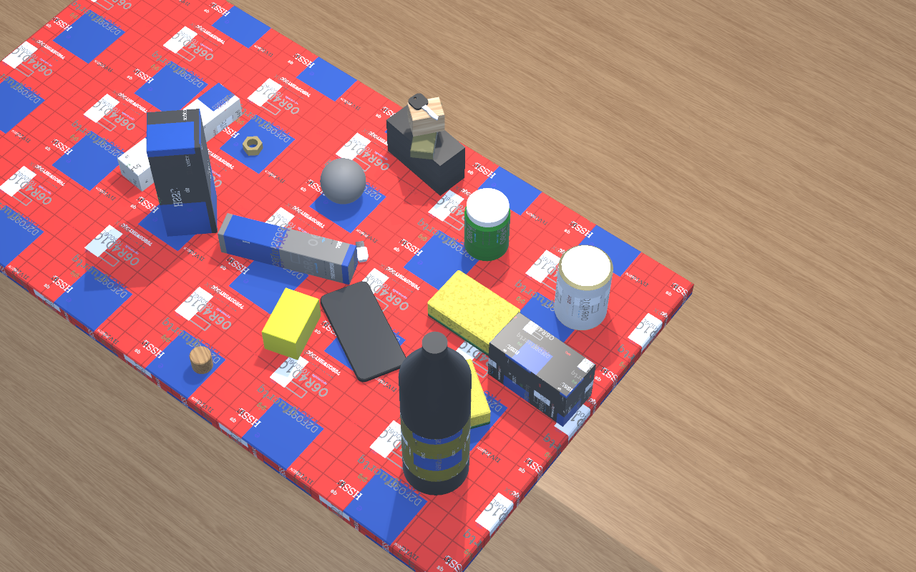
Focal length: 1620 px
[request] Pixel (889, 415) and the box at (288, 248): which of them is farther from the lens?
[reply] Pixel (889, 415).
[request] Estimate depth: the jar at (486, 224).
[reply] 224 cm.
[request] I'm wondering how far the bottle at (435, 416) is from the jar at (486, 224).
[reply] 39 cm.
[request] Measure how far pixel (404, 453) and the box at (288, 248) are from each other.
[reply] 38 cm.
